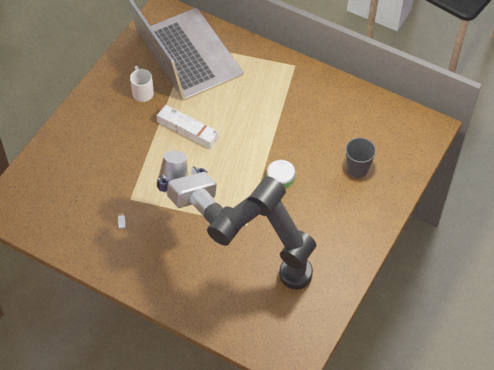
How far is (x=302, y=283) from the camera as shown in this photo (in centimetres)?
285.9

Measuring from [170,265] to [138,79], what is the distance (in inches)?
25.78

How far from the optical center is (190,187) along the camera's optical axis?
277.6 cm

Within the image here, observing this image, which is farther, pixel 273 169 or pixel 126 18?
pixel 126 18

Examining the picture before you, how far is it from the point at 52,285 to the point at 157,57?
3.099ft

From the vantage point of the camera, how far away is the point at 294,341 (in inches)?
110.17

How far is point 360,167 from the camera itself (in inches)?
119.32

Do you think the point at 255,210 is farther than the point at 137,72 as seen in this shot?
No

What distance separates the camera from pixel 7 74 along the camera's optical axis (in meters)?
4.201

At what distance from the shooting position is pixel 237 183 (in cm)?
307.8

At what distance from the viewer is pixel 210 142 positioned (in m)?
3.121

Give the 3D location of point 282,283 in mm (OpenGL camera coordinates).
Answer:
(99, -272, -2887)

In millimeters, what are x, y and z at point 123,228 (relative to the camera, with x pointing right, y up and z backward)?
(-354, -125, -2990)

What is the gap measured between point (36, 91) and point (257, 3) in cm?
118.7

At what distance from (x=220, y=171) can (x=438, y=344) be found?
103.7 centimetres

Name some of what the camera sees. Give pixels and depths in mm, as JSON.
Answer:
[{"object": "box", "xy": [187, 126], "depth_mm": 3147}, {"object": "laptop", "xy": [187, 51], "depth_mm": 3345}]

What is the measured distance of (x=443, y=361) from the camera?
138.56 inches

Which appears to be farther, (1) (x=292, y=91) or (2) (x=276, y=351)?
(1) (x=292, y=91)
